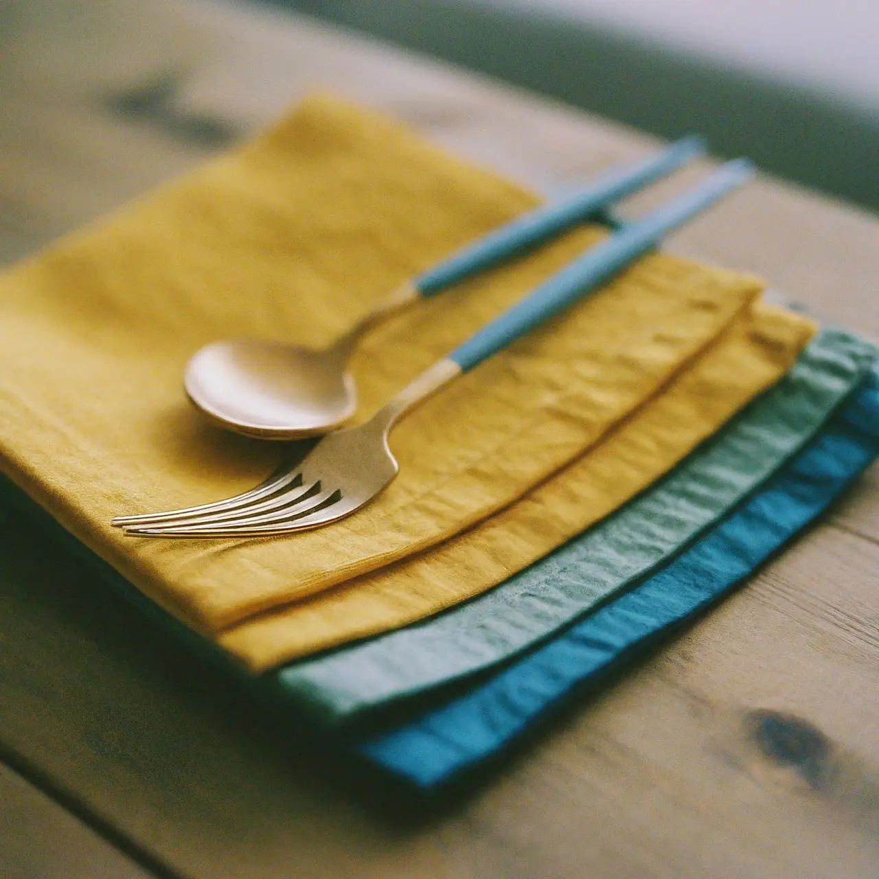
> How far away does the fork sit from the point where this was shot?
35.6 centimeters.
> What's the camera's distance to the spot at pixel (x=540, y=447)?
36.1 centimeters.
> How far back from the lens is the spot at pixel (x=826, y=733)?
32.3 centimeters.
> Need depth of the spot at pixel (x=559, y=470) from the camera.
36.1 centimeters.
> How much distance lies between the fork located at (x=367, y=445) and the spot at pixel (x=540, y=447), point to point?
4.3 centimeters.
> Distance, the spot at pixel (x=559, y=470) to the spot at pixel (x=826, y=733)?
8.9 centimeters.
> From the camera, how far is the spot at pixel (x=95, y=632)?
33.4 centimeters.
